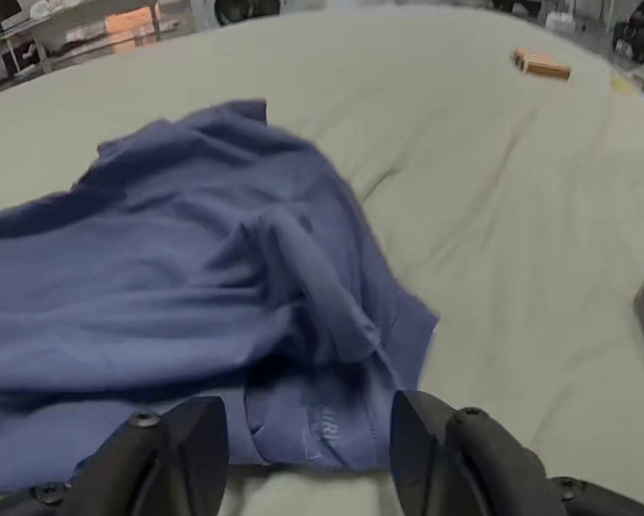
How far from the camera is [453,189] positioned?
10.51 inches

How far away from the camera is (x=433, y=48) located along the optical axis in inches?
20.94

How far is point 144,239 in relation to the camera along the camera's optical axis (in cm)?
24.7

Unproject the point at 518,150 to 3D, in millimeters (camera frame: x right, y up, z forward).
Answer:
(179, 96, 302)

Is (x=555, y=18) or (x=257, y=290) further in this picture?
(x=555, y=18)

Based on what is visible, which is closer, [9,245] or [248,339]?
[248,339]

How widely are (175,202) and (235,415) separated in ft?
0.574

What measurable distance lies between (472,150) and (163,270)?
0.266 metres

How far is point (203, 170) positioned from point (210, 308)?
138 millimetres

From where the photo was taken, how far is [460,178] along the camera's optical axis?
0.908 feet

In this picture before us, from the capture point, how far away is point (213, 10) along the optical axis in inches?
63.55

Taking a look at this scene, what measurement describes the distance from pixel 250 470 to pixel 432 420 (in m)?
0.098

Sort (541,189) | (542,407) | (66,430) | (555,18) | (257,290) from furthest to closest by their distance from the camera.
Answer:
(555,18)
(541,189)
(257,290)
(542,407)
(66,430)

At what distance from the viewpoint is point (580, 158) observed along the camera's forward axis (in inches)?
11.44

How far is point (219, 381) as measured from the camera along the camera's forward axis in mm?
136

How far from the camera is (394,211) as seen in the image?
25.6 centimetres

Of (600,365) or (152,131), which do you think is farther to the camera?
(152,131)

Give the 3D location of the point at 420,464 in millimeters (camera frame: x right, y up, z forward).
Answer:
(27, -57, 91)

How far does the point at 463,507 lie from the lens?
78 millimetres

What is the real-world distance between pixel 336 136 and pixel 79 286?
0.249 meters

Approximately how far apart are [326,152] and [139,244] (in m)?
0.171

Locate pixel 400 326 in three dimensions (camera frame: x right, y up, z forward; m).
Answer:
(0.038, -0.033, 0.176)

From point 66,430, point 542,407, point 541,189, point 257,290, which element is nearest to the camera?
point 66,430
